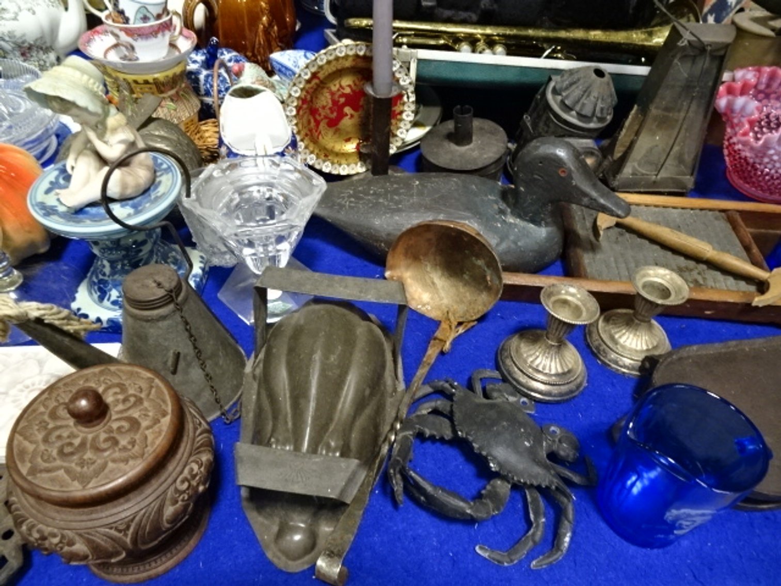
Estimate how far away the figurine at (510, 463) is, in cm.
40.9
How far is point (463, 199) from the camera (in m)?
0.486
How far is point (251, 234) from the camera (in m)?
0.446
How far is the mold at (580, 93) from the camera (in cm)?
61.7
